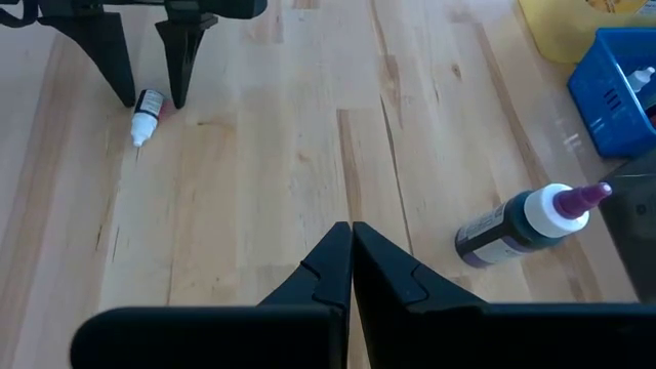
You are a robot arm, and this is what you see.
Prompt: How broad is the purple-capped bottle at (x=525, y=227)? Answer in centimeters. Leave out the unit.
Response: 3.4

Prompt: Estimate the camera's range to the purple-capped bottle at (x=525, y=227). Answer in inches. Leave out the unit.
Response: 7.4

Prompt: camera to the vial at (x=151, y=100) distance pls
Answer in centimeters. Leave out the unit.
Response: 27.1

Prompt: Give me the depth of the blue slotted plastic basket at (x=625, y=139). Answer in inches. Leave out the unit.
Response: 10.7

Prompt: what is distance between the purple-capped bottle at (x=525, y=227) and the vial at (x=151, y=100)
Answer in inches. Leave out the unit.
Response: 11.2

